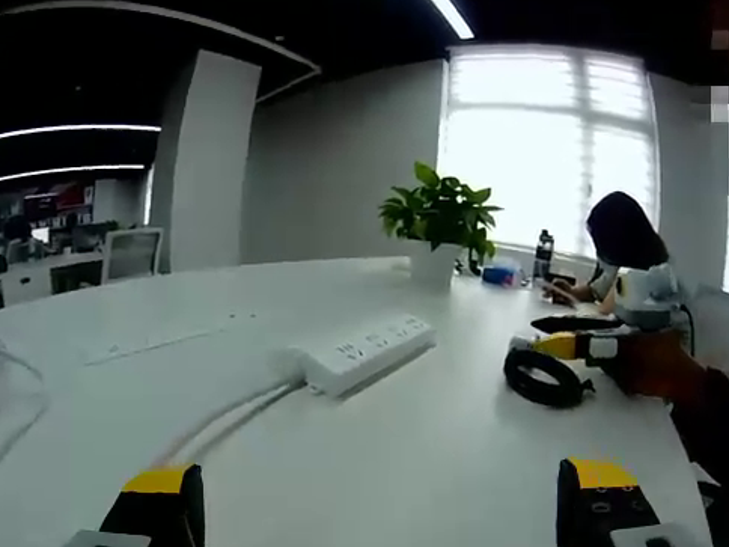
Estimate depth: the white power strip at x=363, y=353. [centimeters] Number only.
30.8

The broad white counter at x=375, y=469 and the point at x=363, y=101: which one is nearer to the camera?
broad white counter at x=375, y=469

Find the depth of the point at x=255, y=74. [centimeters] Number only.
305.7

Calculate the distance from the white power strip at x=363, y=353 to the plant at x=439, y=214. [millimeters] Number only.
660

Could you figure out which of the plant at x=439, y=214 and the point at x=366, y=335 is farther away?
plant at x=439, y=214

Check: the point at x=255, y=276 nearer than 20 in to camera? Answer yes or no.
No

